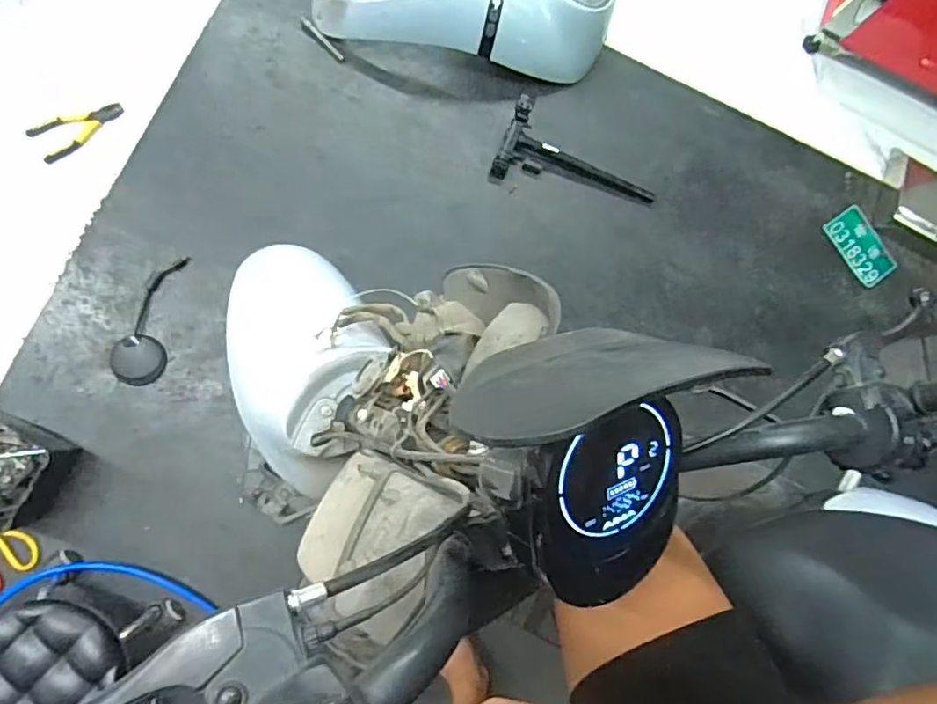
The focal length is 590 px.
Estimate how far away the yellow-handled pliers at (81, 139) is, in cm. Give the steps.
Edge pixels: (25, 133), (124, 110)
Real size across the line of sight ≈ 22.1 cm
Size in pixels = √((124 − 25)² + (133 − 110)²) = 102 px
Distance from the camera = focal length × real size / size in pixels = 590 × 22.1 / 102 = 127.8 cm
